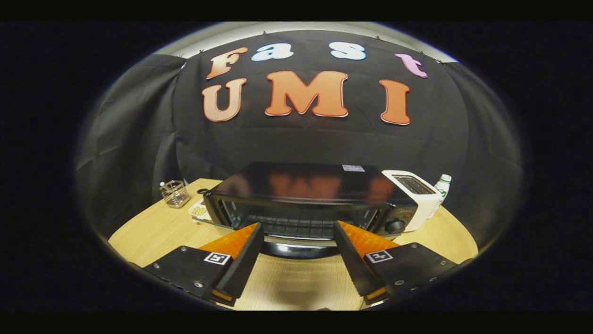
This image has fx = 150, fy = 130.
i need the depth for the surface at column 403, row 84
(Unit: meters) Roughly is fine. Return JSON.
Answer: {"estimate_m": 0.45}
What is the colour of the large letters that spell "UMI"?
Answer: Orange
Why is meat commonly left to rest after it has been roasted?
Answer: Resting helps the meat retain its juices when it is carved.
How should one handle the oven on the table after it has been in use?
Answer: Allow it to cool before touching
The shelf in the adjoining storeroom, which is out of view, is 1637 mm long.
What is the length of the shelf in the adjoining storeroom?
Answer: The shelf in the adjoining storeroom is 1637 mm long.
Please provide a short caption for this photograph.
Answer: A two-fingered gripper faces an oven on a wooden table beneath lettering that reads "Fast UMI".
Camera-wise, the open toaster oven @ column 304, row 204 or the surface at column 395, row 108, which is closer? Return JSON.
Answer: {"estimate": "open toaster oven @ column 304, row 204"}
